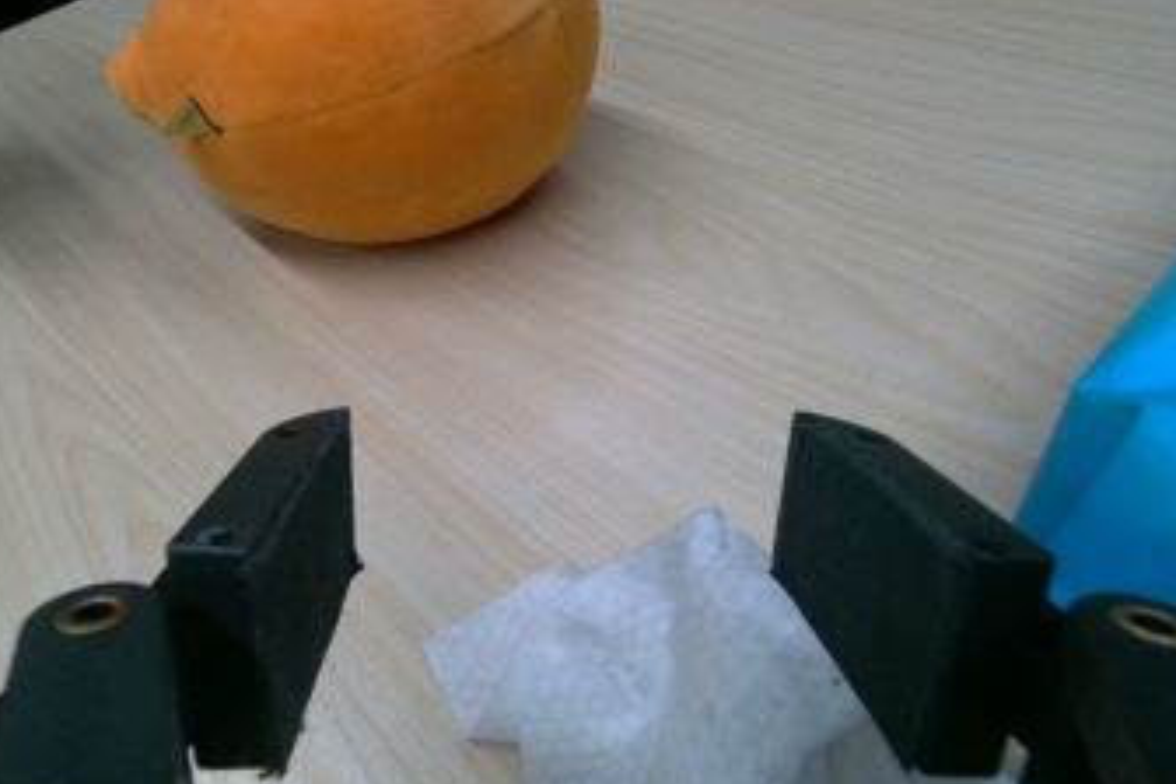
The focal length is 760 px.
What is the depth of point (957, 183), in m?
0.23
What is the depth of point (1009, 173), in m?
0.23
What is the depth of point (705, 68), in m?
0.31
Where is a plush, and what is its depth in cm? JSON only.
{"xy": [365, 99], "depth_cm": 20.0}
